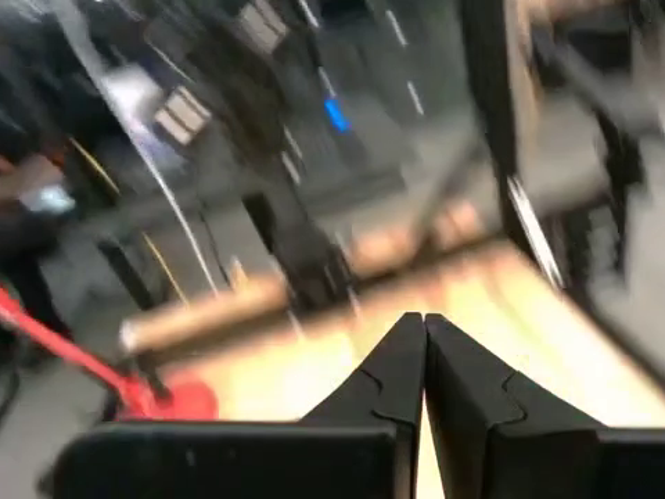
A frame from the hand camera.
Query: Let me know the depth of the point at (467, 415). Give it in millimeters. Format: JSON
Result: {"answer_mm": 66}
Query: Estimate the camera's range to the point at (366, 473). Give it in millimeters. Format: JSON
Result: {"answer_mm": 35}
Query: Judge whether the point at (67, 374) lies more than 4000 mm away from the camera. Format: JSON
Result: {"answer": false}
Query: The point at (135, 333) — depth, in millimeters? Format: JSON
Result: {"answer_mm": 831}
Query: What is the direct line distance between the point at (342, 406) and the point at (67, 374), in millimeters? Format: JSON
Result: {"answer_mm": 2315}
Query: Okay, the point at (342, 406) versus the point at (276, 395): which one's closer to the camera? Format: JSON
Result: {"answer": "point at (342, 406)"}
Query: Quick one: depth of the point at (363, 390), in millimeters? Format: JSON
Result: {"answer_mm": 66}
